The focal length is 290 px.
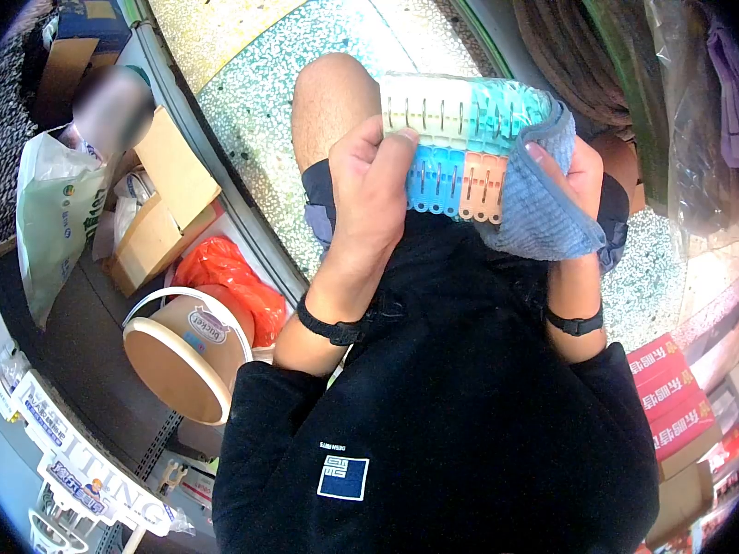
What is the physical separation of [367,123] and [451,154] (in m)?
0.072

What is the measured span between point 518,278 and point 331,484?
1.030 ft

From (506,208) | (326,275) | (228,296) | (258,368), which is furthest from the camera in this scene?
(228,296)

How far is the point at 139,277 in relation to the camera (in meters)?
0.577

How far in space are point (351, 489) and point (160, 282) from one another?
0.737m

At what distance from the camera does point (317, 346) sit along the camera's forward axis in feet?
1.016

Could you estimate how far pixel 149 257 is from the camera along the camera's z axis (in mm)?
545

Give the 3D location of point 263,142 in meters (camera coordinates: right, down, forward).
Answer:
(-0.297, -0.380, 0.697)

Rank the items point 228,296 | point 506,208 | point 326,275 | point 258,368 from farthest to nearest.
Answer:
point 228,296 > point 258,368 > point 326,275 > point 506,208

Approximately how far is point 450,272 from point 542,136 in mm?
225

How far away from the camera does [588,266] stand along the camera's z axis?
0.693 ft

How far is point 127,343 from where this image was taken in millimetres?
599

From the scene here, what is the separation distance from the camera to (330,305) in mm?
271

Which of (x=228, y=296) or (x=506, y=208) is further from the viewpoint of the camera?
(x=228, y=296)

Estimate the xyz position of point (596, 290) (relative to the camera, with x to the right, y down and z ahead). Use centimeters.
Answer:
(24.5, 1.6, 23.5)

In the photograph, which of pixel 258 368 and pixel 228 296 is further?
pixel 228 296

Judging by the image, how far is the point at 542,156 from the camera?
15.4cm

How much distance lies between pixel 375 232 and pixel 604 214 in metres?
0.396

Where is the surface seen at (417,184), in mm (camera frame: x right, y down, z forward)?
(39, -74, 217)

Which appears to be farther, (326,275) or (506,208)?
(326,275)

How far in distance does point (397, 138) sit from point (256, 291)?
25.33 inches

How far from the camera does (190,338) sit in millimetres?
530

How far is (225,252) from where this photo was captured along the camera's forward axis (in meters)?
0.681
